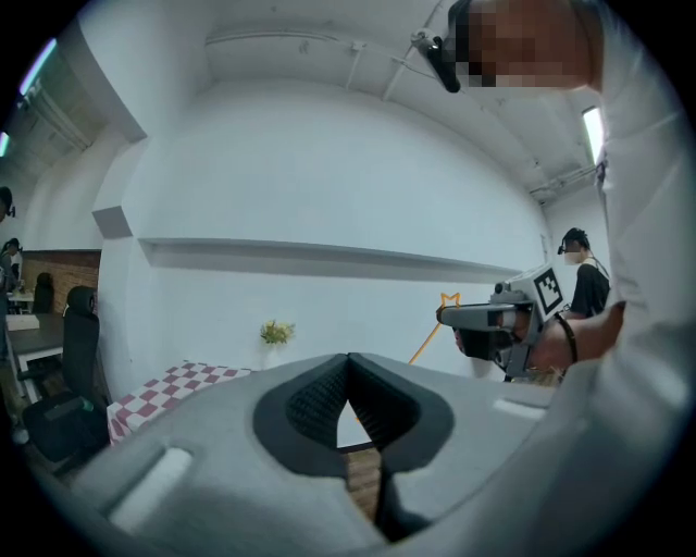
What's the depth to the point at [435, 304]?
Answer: 1169 millimeters
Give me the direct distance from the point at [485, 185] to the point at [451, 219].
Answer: 937 millimeters
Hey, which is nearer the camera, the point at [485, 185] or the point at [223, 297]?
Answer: the point at [223, 297]
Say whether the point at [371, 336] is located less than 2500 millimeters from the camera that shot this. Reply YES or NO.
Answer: YES
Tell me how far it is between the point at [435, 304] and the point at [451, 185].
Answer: 1024 millimeters
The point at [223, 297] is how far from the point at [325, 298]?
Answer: 608 millimeters
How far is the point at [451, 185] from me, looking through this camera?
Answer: 1170 millimeters
